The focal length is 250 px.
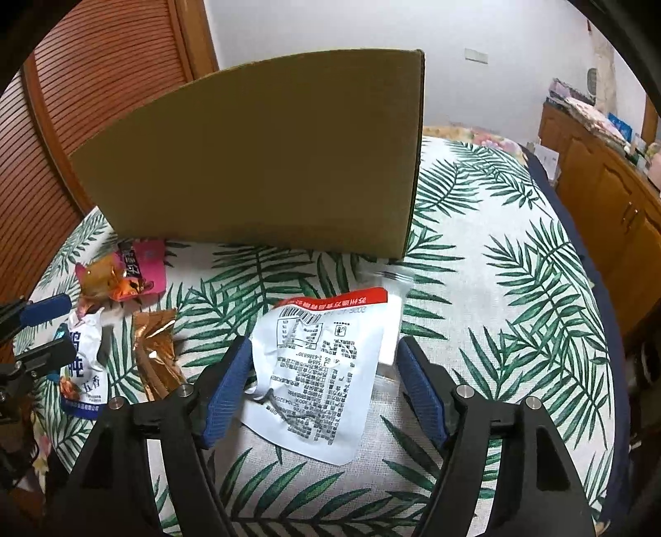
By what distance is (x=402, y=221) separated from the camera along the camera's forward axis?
13.4 centimetres

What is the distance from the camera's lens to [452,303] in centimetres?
13.5

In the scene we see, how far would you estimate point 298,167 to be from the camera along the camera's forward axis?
4.75 inches

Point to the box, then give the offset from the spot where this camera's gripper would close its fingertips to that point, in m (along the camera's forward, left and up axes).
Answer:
(265, 157), offset (-0.011, 0.031, 0.096)

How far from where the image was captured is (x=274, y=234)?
0.167m

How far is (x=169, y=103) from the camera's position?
9.4cm

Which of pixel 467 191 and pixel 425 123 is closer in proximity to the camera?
pixel 467 191

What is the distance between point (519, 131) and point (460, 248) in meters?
2.123

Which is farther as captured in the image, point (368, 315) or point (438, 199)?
point (438, 199)

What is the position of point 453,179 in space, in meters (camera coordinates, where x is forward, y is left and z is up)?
(0.219, -0.130, 0.095)

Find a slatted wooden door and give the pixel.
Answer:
(103, 83)

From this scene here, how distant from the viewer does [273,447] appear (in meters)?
0.098

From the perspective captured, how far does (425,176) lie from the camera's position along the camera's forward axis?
223 mm

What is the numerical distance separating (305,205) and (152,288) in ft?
0.447

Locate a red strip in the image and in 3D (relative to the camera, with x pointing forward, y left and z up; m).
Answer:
(365,297), at (0.126, -0.021, -0.012)

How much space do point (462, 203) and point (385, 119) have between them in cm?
13.9

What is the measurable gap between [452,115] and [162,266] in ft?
6.696

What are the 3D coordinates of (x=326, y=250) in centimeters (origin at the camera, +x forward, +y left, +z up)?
(16.7, -0.2, 1.6)

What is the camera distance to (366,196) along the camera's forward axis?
0.414 feet

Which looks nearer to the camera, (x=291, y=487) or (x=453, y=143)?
(x=291, y=487)
